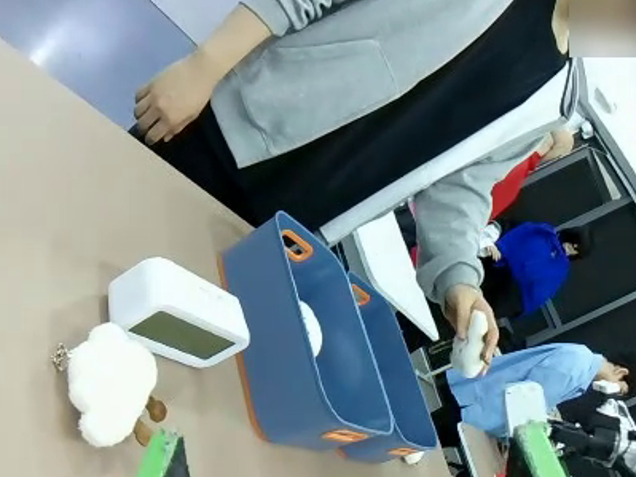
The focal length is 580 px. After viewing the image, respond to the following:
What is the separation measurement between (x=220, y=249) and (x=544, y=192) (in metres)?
5.073

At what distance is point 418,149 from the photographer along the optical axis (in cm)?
89.6

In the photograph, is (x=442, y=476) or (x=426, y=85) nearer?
(x=426, y=85)

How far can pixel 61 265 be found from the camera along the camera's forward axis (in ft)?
1.497

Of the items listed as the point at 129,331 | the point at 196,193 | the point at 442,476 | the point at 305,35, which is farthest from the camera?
the point at 442,476

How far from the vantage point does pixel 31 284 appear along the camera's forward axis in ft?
1.358

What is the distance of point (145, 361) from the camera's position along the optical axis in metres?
0.444

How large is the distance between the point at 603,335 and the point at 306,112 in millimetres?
4346

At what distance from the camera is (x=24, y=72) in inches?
20.17

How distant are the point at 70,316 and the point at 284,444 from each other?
0.301 m

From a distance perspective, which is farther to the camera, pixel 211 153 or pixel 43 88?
pixel 211 153

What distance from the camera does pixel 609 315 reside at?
14.356ft

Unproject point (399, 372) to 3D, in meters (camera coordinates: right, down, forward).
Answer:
(0.135, 0.222, 0.937)

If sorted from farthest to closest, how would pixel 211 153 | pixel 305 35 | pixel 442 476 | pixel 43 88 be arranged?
1. pixel 442 476
2. pixel 211 153
3. pixel 305 35
4. pixel 43 88

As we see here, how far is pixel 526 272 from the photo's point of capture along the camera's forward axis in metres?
2.802

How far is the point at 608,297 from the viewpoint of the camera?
4.446 meters

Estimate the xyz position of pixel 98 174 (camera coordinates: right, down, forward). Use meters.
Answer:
(-0.224, -0.067, 0.561)

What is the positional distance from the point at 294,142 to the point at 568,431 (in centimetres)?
66.8

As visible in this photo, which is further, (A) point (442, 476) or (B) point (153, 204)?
(A) point (442, 476)

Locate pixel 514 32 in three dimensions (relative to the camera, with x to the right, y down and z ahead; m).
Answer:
(0.290, -0.316, 0.804)

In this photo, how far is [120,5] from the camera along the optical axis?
2.674 meters

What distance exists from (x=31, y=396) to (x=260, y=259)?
1.141 ft

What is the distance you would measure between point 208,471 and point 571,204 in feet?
16.906
